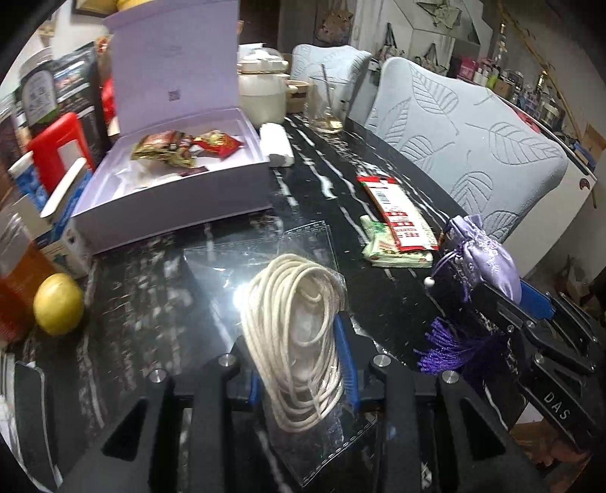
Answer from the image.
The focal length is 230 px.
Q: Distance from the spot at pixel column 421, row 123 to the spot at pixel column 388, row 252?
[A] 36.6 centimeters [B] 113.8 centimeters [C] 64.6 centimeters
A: [A]
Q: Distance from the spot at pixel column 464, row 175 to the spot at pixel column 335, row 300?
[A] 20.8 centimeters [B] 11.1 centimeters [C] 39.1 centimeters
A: [C]
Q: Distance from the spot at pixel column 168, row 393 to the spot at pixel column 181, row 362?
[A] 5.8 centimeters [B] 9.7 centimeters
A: [B]
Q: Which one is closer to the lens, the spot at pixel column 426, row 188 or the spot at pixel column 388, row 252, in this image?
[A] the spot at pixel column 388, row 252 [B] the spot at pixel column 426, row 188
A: [A]
